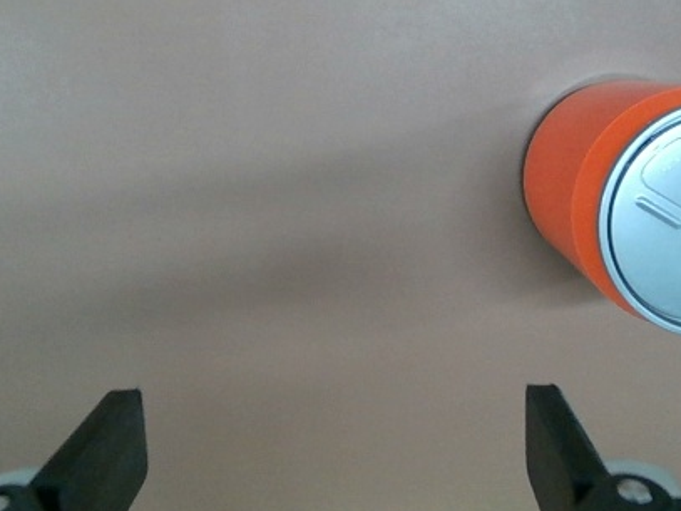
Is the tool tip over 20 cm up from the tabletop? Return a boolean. true
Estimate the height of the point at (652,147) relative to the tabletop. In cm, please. 19.9 cm
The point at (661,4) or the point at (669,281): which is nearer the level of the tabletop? the point at (661,4)
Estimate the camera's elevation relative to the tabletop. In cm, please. 62.7 cm
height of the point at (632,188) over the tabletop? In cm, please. 20.0 cm
